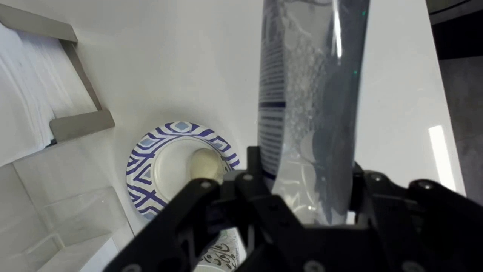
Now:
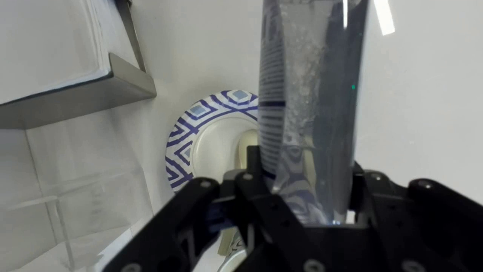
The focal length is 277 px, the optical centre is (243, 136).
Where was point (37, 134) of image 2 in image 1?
[23, 165]
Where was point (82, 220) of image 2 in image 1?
[73, 231]
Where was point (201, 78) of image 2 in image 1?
[151, 106]
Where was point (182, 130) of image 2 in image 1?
[137, 160]
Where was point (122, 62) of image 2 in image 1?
[66, 122]
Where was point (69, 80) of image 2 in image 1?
[18, 155]
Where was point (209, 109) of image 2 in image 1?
[157, 140]
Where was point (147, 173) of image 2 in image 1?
[118, 191]
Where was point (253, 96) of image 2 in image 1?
[194, 126]
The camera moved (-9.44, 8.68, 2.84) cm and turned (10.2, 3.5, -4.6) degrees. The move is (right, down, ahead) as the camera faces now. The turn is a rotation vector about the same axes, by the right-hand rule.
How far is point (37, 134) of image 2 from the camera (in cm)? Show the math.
Same point in image 1: (23, 165)
Lens distortion: small
With the camera's turn undone = (23, 165) rotated by (-10.2, -3.5, 4.6) degrees = (-17, 199)
Shift in y = 199 - 134 = 65 px
Pixels from centre = 199 - 136 = 63 px
Depth = (focal length × move down - pixels from centre × move ahead) / shift = (277 × 8.68 - 63 × 2.84) / 65 = (2404.36 - 178.92) / 65 = 2225.44 / 65 = 34.2 cm
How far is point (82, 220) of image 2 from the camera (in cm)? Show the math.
Same point in image 1: (73, 231)
Lens distortion: small
With the camera's turn undone = (73, 231) rotated by (-10.2, -3.5, 4.6) degrees = (23, 279)
Shift in x = 23 - 82 = -59 px
Pixels from centre = 23 - 243 = -220 px
Depth = (focal length × move right - pixels from centre × move ahead) / shift = (277 × (-9.44) - (-220) × 2.84) / (-59) = (-2614.88 - (-624.8)) / (-59) = -1990.08 / (-59) = 33.7 cm
